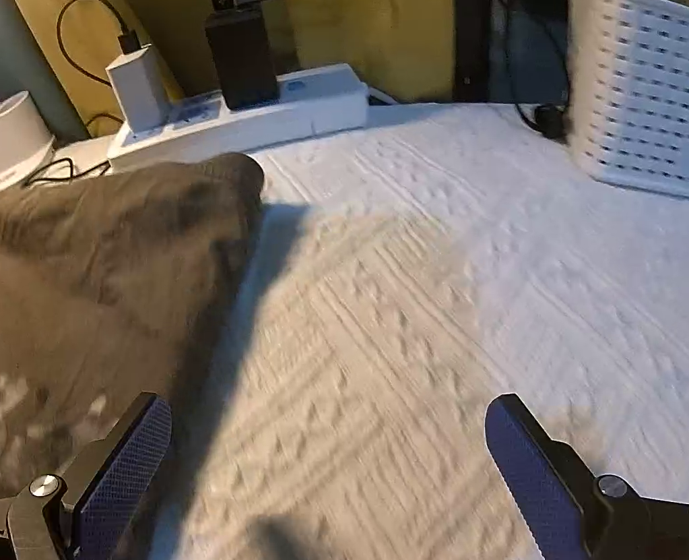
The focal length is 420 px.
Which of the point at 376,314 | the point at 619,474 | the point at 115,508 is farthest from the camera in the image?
the point at 376,314

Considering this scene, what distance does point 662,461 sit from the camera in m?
0.106

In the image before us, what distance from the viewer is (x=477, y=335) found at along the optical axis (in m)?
0.155

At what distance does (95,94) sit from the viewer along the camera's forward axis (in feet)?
1.006

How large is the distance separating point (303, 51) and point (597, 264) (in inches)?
9.96

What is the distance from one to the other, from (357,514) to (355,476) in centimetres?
1.3

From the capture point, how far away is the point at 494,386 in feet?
0.460

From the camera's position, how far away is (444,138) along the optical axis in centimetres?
25.1

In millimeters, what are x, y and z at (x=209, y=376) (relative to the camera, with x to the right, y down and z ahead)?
(-54, 38, 157)

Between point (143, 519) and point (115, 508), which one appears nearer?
point (115, 508)

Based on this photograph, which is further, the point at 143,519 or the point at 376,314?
the point at 376,314

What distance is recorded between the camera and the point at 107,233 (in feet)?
0.605

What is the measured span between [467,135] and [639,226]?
123mm

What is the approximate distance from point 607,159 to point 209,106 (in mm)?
264

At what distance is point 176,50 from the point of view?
0.270 metres

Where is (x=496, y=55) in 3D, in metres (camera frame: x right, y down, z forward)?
(0.109, -0.159, 0.253)

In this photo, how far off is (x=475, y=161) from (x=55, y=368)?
0.244 meters

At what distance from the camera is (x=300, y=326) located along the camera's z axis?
0.553ft

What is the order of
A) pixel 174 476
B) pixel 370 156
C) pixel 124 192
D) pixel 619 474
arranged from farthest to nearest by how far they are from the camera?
pixel 370 156 → pixel 124 192 → pixel 174 476 → pixel 619 474

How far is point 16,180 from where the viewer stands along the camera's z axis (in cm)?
29.2

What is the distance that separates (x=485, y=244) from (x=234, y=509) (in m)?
0.152

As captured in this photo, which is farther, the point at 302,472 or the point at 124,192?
the point at 124,192

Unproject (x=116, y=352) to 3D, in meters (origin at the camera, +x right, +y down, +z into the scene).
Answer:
(-0.092, 0.029, 0.150)
